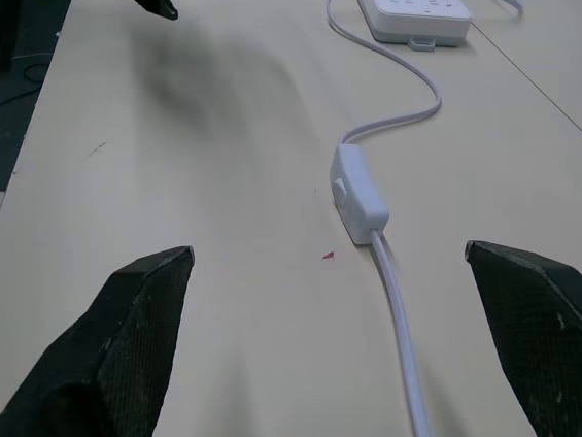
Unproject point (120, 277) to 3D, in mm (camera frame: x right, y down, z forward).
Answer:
(-33, 11, 77)

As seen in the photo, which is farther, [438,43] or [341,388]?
[438,43]

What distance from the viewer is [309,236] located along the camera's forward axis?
21.9cm

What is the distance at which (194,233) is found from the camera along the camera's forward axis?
0.212 m

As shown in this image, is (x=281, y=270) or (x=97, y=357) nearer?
(x=97, y=357)

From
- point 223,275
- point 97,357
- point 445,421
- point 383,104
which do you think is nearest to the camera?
point 97,357

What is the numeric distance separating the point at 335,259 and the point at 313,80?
16.6 cm

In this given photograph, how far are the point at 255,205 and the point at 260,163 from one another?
0.114ft

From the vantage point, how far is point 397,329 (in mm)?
186

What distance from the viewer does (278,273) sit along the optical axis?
20.2 centimetres

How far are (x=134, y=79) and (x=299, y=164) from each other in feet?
0.472

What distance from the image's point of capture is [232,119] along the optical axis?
277 mm

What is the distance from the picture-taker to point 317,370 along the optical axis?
172mm

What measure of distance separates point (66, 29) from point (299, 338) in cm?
32.4

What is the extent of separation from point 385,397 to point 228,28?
323 millimetres

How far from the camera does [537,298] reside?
0.244 ft

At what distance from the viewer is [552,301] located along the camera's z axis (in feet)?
0.229

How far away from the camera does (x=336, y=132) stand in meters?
0.278

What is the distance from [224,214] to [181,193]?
1.13 inches

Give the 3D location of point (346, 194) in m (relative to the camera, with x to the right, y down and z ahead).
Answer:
(0.030, -0.013, 0.219)

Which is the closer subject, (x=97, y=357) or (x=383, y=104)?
(x=97, y=357)

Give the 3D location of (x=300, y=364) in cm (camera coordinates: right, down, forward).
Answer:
(0.4, 6.2, 17.3)

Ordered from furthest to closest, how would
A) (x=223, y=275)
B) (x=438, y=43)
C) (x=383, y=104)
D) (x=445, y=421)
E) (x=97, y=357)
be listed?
(x=438, y=43) → (x=383, y=104) → (x=223, y=275) → (x=445, y=421) → (x=97, y=357)
